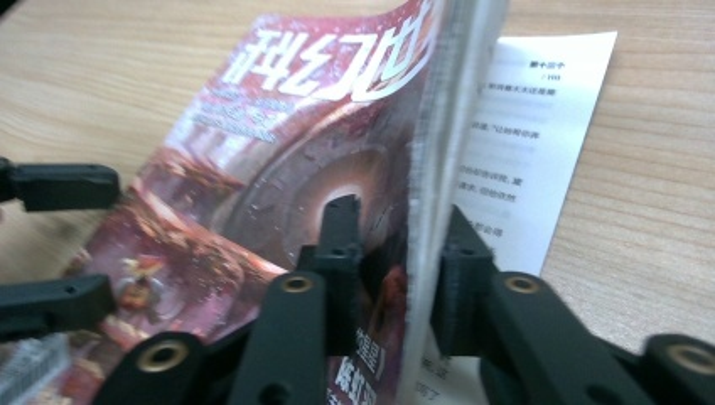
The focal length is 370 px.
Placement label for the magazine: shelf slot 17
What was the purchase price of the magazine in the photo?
The purchase price cannot be determined from the photo.

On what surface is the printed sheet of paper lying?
The printed sheet of paper is lying on a wooden surface.

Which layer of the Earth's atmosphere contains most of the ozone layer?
The stratosphere

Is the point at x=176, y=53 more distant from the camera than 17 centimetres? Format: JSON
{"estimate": true}

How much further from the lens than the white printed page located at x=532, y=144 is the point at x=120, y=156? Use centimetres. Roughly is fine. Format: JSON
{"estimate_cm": 8}

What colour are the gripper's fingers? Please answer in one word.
Black

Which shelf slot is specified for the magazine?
The magazine is assigned to shelf slot 17.

